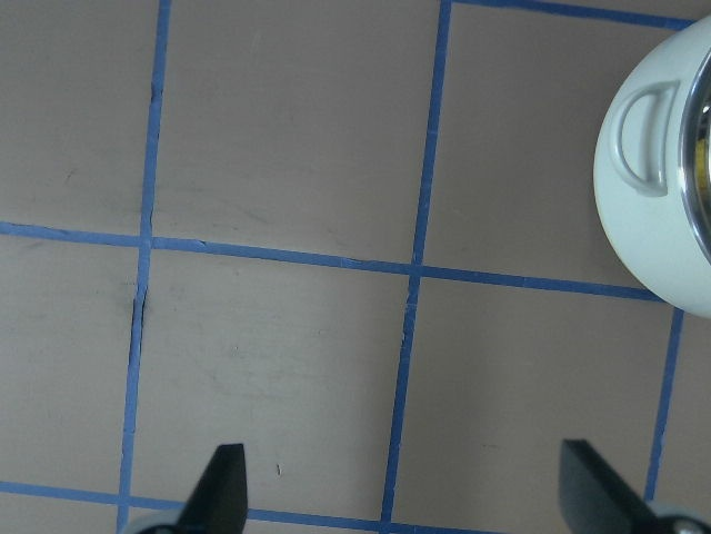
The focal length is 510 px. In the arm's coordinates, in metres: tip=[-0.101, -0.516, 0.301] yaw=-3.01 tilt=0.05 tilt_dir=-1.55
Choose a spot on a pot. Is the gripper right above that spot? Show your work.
Pot: pixel (652, 191)
Going straight down, the gripper lands at: (371, 315)
Error right in the image ≈ 0.180 m
Error up in the image ≈ 0.095 m
Image right, in the arm's axes = (cos(yaw), sin(yaw)) = (cos(-3.01), sin(-3.01)) = (-0.991, -0.131)
Image up, in the arm's axes = (-sin(yaw), cos(yaw)) = (0.131, -0.991)
Move = error right × image right + error up × image up = 0.180 × (-0.991, -0.131) + 0.095 × (0.131, -0.991) = (-0.166, -0.118) m
Goal = tip + move = (-0.101, -0.516) + (-0.166, -0.118) = (-0.267, -0.634) m
Distance to move = √((-0.166)² + (-0.118)²) = 0.204 m
Lined up (within 0.02 m)? 0.204 ≥ 0.02, so no
